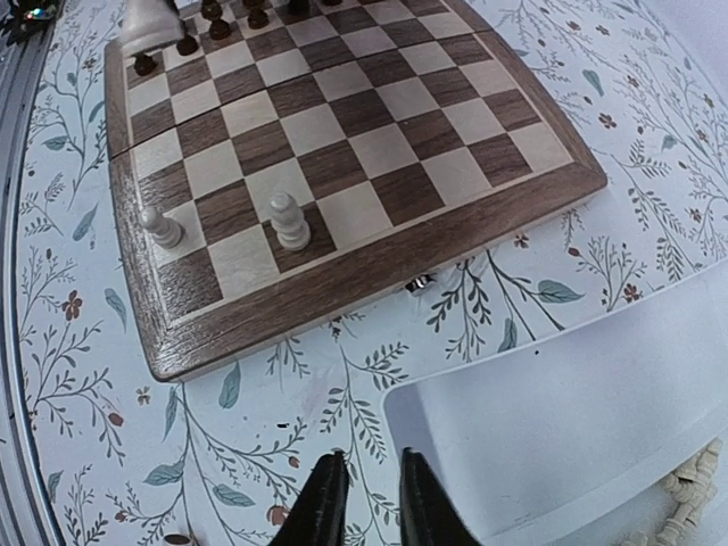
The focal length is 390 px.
[request] Give me the range from the camera to the point at x=184, y=462. A rough figure will do.
[reply] 18cm
[request] For this image, determine the depth of the point at x=370, y=104. A rough figure will do.
[reply] 22cm
[request] The point at x=59, y=129 and the point at x=184, y=462: distance? A rough figure will do.
[reply] 28cm
[request] the depth at the point at x=367, y=461? A rough figure will do.
[reply] 18cm
[request] How far from the camera would you say the point at x=595, y=408 is? A rough figure will do.
[reply] 19cm
[request] what is distance of the point at x=201, y=456 to the camera
A rough figure will do.
[reply] 18cm
[request] Identify the one closer to the camera: the point at x=59, y=129 or the point at x=249, y=493.
[reply] the point at x=249, y=493
